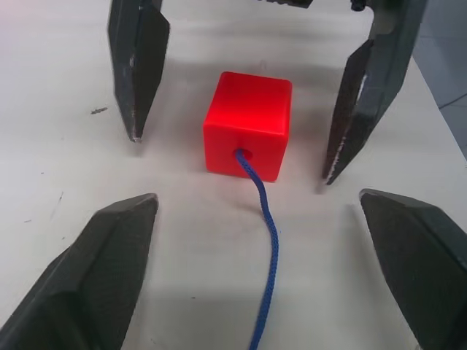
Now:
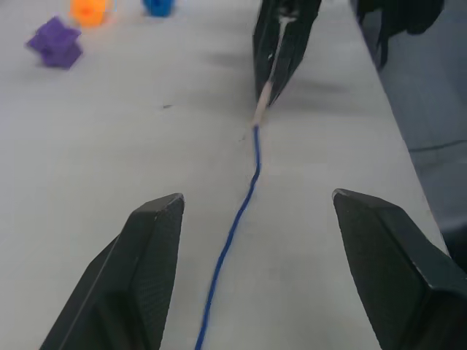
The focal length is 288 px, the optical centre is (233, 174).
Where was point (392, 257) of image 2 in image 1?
on the gripper
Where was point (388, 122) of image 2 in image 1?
[432, 122]
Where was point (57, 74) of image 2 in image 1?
out of view
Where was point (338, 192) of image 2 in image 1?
on the gripper
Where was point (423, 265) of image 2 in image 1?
on the gripper
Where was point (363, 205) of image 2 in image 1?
on the gripper
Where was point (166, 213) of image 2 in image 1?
on the gripper
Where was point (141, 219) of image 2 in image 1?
on the gripper
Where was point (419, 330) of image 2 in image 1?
on the gripper
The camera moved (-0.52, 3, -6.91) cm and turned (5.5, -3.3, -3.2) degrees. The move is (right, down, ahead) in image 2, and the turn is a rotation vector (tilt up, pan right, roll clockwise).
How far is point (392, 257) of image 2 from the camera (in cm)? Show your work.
In image 1: it moves with the camera, so can't triangulate
Depth ≈ 6.3 cm
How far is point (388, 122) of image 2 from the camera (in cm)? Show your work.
In image 1: (432, 122)
Lens distortion: too large to triangulate
Depth ≈ 20.1 cm
